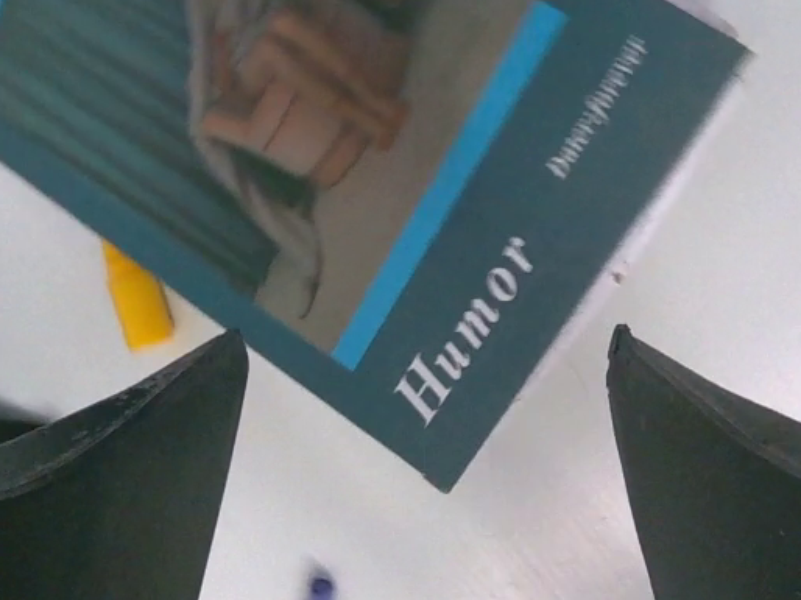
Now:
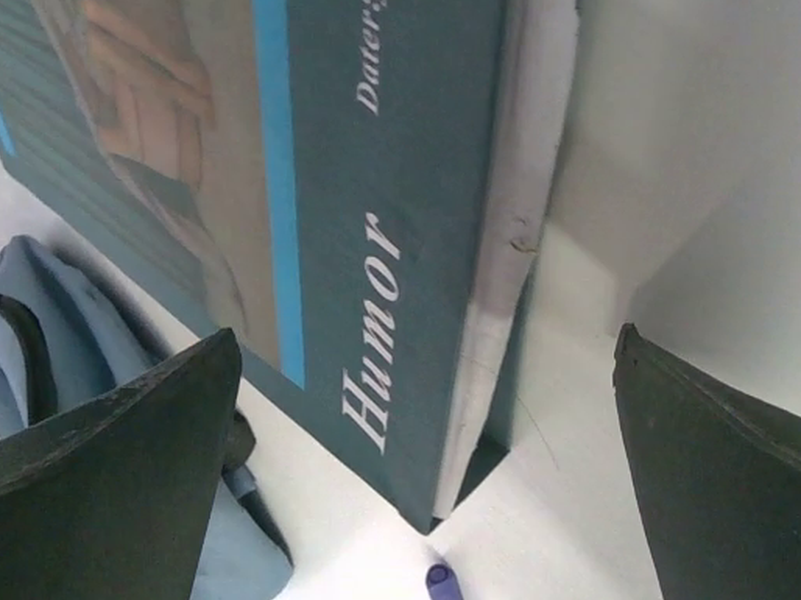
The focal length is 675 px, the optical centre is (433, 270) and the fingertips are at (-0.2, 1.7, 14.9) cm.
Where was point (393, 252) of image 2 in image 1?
[525, 267]
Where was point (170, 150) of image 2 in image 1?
[312, 152]
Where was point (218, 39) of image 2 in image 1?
[436, 96]
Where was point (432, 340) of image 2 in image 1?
[529, 332]
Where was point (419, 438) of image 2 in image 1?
[478, 411]
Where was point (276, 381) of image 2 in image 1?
[318, 363]
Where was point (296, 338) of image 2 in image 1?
[372, 325]
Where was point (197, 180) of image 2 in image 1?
[331, 182]
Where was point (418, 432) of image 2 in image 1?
[479, 406]
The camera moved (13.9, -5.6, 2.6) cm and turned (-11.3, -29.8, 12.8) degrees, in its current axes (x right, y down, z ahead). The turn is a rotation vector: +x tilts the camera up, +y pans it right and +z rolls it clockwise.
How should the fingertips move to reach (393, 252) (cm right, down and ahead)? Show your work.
Same point in image 1: (525, 267)
Lens distortion: small
Corrected for the turn = (525, 267) rotated by (11.3, 29.8, -12.8) degrees = (937, 38)
Parallax in x = 937 - 393 = 544 px
Pixels from centre = 937 - 433 = 504 px
Depth = (focal length × move right - pixels from centre × move ahead) / parallax = (675 × 13.9 - 504 × 2.6) / 544 = (9382.5 - 1310.4) / 544 = 8072.1 / 544 = 14.8 cm
Right of the camera = (x - centre x) × depth / focal length = (393 - 433) × 14.8 / 675 = -0.9 cm
Down from the camera = (y - centre y) × depth / focal length = (252 - 270) × 14.8 / 675 = -0.4 cm
Offset = (right, down, depth) - fingertips = (-0.9, -0.4, 14.8) - (-0.2, 1.7, 14.9) = (-0.7, -2.1, -0.1) cm
Between the fingers? no
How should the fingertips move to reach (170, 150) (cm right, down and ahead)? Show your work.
Same point in image 1: (312, 152)
Lens distortion: small
Corrected for the turn = (312, 152) rotated by (11.3, 29.8, -12.8) degrees = (632, -10)
Parallax in x = 632 - 170 = 462 px
Pixels from centre = 632 - 433 = 199 px
Depth = (focal length × move right - pixels from centre × move ahead) / parallax = (675 × 13.9 - 199 × 2.6) / 462 = (9382.5 - 517.4) / 462 = 8865.1 / 462 = 19.2 cm
Right of the camera = (x - centre x) × depth / focal length = (170 - 433) × 19.2 / 675 = -7.5 cm
Down from the camera = (y - centre y) × depth / focal length = (150 - 270) × 19.2 / 675 = -3.4 cm
Offset = (right, down, depth) - fingertips = (-7.5, -3.4, 19.2) - (-0.2, 1.7, 14.9) = (-7.3, -5.1, 4.3) cm
Between the fingers? no
